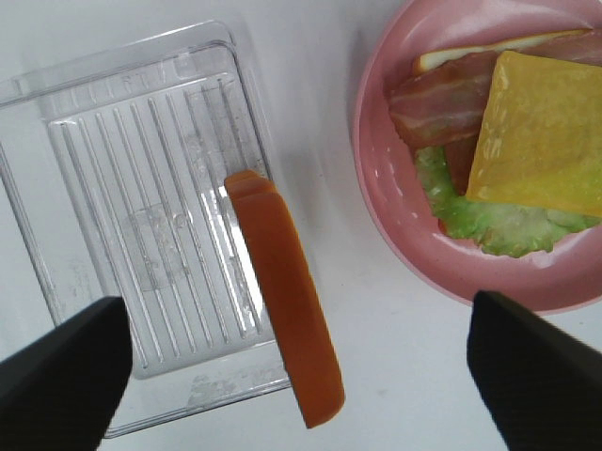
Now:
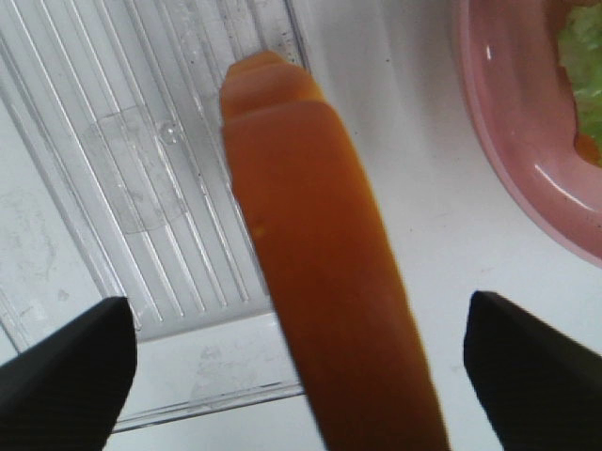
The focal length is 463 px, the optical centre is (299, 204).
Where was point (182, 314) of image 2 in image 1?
[178, 354]
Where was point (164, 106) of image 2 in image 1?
[179, 203]
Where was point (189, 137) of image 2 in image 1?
[194, 223]
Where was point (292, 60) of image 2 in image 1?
[262, 175]
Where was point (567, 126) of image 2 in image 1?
[430, 215]
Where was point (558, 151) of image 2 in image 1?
[426, 230]
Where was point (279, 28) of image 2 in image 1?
[255, 157]
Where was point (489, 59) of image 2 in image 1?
[377, 176]
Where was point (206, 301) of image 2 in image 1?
[198, 343]
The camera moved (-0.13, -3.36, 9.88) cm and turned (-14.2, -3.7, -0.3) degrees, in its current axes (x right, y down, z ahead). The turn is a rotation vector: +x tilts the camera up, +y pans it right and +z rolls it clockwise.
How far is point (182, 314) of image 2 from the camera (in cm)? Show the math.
Match in image 1: (178, 354)
Lens distortion: small
Without the rotation = (178, 354) rotated by (14.2, 3.7, 0.3) degrees = (214, 233)
Shift in y = 233 - 314 = -81 px
Pixels from centre = 233 - 204 = 29 px
Depth = (focal length × move down - pixels from centre × move ahead) / shift = (463 × (-3.36) - 29 × 9.88) / (-81) = (-1555.68 - 286.52) / (-81) = -1842.2 / (-81) = 22.7 cm
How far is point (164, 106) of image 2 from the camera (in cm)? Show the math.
Match in image 1: (179, 203)
Lens distortion: small
Without the rotation = (179, 203) rotated by (14.2, 3.7, 0.3) degrees = (208, 86)
Shift in x = 208 - 164 = 44 px
Pixels from centre = 208 - 299 = -91 px
Depth = (focal length × move right - pixels from centre × move ahead) / shift = (463 × (-0.13) - (-91) × 9.88) / 44 = (-60.19 - (-899.08)) / 44 = 838.89 / 44 = 19.1 cm
